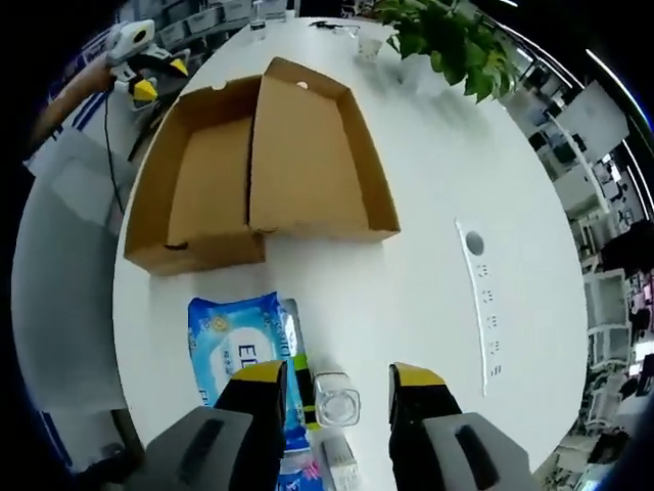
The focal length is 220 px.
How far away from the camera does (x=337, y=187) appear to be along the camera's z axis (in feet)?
0.82

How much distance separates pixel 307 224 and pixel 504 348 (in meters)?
0.36

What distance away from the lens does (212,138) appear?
0.934ft

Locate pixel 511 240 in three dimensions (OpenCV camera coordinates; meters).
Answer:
(0.341, -0.043, 0.320)

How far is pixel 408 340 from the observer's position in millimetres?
247

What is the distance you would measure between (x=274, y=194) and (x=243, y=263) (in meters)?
0.10

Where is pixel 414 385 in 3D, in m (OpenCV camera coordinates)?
(0.034, 0.053, 0.079)

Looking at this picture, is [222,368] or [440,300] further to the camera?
[440,300]

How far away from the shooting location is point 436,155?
0.34 meters

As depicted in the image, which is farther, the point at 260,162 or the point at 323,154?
the point at 323,154

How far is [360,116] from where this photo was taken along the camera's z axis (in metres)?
0.28

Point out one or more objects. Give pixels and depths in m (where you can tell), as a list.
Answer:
- open shoe box (255,174): 0.180 m
- wipes pack (241,358): 0.186 m
- bottle (337,399): 0.117 m
- plant (450,42)

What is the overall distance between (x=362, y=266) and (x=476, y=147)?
426mm

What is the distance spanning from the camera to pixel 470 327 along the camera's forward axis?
262 millimetres

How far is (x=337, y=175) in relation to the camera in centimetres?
25.6

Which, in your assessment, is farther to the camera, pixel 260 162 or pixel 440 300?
pixel 440 300

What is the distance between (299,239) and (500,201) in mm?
407

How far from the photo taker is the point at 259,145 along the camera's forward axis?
190 mm
